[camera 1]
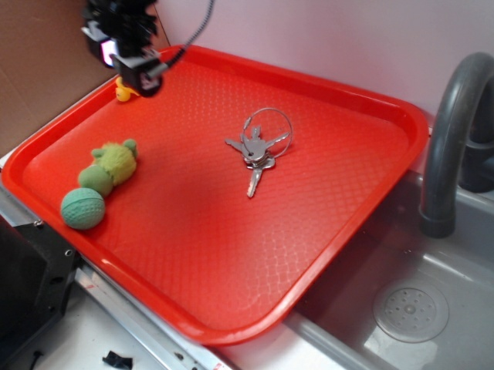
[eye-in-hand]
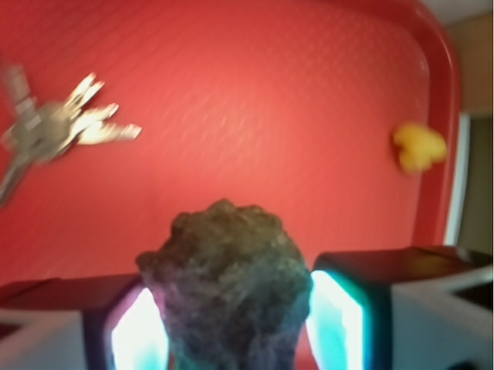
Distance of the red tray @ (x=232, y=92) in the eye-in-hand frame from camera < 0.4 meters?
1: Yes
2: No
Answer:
1
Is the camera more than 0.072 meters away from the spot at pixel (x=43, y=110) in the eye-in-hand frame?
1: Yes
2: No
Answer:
1
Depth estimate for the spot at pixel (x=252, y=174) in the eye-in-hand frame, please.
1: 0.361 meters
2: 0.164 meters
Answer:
2
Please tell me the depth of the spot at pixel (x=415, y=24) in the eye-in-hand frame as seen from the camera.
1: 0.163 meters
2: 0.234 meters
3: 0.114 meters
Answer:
1
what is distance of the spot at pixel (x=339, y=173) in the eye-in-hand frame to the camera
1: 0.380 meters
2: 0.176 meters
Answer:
2
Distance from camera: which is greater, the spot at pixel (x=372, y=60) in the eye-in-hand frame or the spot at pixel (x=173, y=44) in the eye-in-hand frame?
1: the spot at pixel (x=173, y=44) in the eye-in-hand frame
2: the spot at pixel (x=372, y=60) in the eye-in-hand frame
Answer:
2
